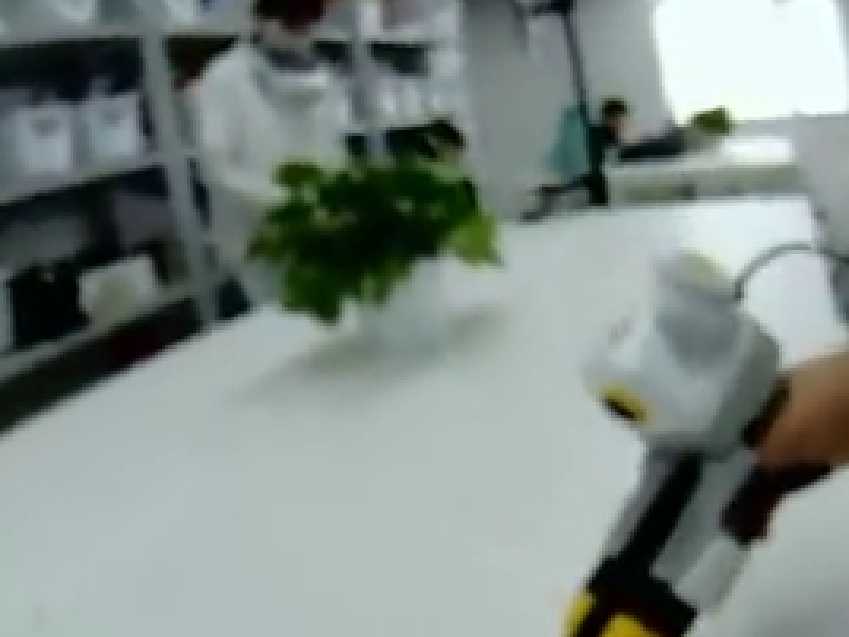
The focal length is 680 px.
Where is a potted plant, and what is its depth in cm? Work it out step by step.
Position in the image: (359, 236)
Edges: (251, 249), (495, 242)
Apparent size = √((495 − 251)² + (249 − 242)²) = 244 px
Real size ≈ 34.1 cm
Distance = focal length × real size ÷ apparent size = 680 × 34.1 ÷ 244 = 95.0 cm
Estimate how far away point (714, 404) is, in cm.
25.7
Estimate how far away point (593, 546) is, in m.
0.449
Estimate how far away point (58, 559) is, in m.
0.566
